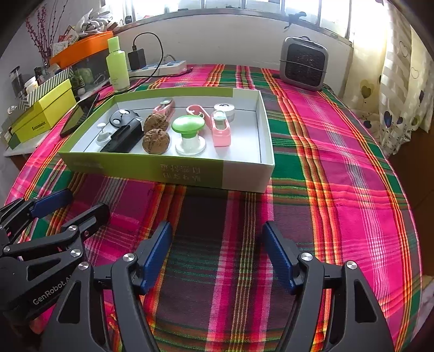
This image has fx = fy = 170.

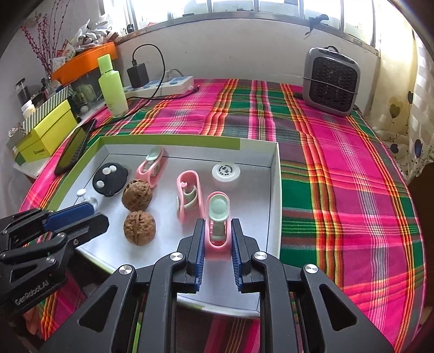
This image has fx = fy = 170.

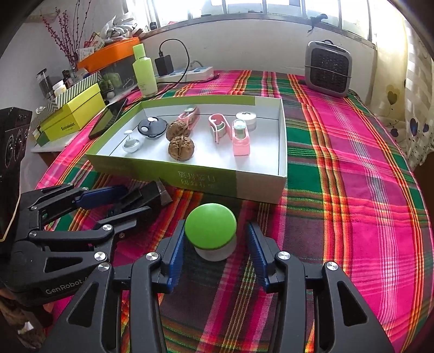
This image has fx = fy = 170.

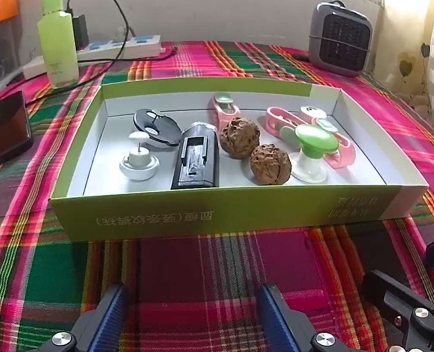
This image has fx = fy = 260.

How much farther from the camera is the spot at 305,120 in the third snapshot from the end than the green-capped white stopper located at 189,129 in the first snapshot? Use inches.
3.7 inches.
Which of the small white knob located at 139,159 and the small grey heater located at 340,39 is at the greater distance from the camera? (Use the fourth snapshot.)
The small grey heater.
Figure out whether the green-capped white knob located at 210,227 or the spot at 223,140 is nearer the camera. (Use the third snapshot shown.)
The green-capped white knob located at 210,227.
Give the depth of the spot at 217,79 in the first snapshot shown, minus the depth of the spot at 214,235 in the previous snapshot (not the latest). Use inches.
9.2 inches.
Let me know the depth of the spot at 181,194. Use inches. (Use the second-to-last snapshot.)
6.3 inches.
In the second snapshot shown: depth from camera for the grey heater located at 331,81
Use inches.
8.4 inches.
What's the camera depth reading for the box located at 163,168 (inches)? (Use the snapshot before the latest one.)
5.7 inches.
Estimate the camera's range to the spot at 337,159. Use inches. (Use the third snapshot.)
6.4 inches.
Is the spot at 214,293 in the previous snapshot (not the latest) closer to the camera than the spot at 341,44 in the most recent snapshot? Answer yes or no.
Yes.
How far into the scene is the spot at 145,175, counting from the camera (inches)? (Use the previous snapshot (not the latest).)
6.4 inches.
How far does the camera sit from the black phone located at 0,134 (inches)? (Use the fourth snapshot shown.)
8.0 inches.
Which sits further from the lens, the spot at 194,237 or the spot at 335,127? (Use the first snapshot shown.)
The spot at 335,127.
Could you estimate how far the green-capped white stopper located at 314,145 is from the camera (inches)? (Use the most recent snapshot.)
6.5 inches.
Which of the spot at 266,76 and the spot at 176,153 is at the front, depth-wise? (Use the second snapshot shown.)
The spot at 176,153.
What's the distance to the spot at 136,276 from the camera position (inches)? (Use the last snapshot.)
4.7 inches.
